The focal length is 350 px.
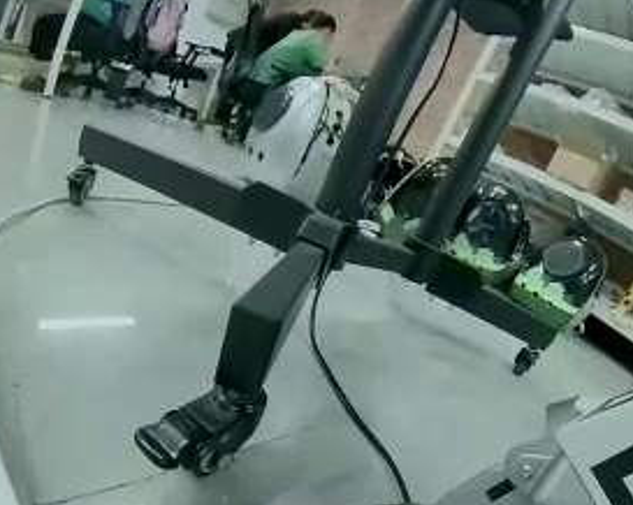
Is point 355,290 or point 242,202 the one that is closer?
point 242,202

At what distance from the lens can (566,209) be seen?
1822 millimetres

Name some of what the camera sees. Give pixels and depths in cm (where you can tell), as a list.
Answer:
- cable (339,390)
- stand (272,313): 17.2 cm

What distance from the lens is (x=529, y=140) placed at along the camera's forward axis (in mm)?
2200

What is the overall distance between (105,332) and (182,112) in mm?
4198

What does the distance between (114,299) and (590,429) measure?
396 mm

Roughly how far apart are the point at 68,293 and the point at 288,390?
23.8 centimetres

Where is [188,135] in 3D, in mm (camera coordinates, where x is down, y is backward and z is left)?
(-770, -2322, 827)

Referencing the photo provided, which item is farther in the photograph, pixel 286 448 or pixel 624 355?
pixel 624 355

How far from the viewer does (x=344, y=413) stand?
29.9 centimetres

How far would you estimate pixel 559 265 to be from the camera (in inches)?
47.49

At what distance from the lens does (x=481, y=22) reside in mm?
647

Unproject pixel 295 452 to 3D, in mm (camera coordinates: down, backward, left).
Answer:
(147, -235, 20)

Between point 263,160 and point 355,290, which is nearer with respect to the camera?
point 355,290

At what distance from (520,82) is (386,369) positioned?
47.2 cm

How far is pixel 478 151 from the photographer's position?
50.7cm

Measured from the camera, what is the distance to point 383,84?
0.388 m

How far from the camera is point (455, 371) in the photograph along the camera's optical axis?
474 mm
